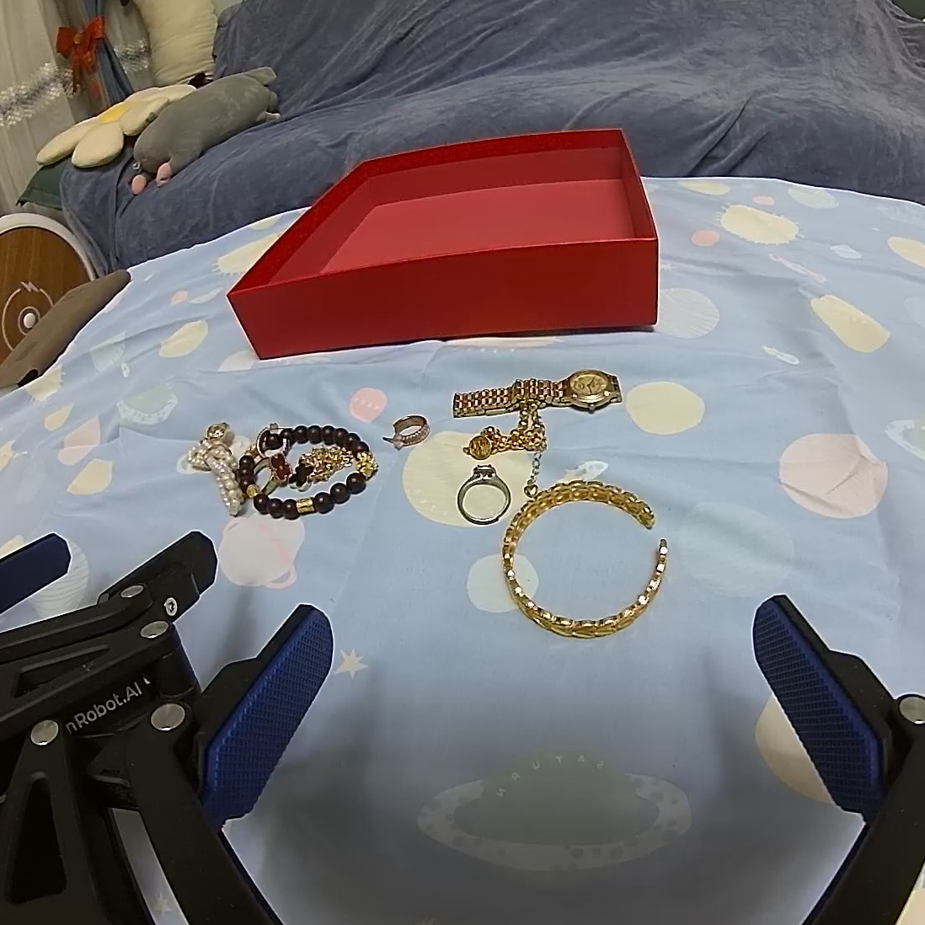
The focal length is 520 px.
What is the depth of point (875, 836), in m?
0.041
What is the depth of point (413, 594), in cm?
17.4
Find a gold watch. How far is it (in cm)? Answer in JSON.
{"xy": [537, 392], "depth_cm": 23.1}
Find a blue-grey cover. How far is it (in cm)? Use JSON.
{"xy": [622, 49], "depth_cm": 90.7}
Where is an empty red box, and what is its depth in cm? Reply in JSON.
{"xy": [452, 301], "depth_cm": 25.3}
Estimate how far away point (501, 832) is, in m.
0.117
